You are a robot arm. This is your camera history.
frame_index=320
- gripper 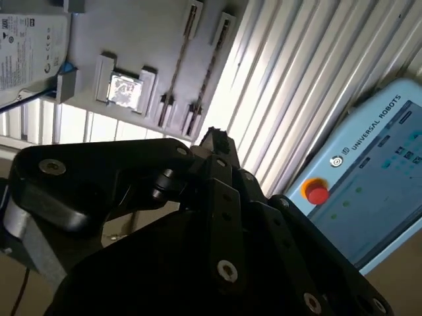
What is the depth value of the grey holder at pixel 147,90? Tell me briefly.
Close to 30.8 centimetres.
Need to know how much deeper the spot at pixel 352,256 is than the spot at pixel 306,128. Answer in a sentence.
It's 8.6 centimetres deeper.
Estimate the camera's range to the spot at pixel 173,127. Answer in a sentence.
Its depth is about 33.7 centimetres.
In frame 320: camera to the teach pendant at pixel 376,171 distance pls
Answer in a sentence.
Its depth is about 35.9 centimetres.
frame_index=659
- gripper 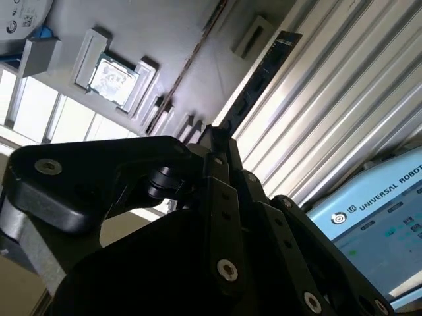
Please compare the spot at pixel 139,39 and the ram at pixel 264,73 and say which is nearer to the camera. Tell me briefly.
Should be the ram at pixel 264,73.
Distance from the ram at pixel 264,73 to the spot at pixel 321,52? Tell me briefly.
Approximately 13.4 centimetres.
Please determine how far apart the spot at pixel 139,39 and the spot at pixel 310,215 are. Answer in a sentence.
They're about 25.6 centimetres apart.
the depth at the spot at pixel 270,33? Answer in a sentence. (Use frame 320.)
I'd estimate 29.6 centimetres.
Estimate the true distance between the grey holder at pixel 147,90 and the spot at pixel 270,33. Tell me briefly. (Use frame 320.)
approx 15.6 centimetres
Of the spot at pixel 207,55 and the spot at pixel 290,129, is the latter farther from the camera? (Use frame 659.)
Yes
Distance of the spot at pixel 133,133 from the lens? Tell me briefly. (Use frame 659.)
Roughly 28.1 centimetres.
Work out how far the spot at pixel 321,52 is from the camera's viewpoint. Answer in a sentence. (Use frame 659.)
That's 24.2 centimetres.
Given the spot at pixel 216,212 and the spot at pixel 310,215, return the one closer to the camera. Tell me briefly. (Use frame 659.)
Looks like the spot at pixel 216,212.
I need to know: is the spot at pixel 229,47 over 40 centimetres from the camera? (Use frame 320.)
No
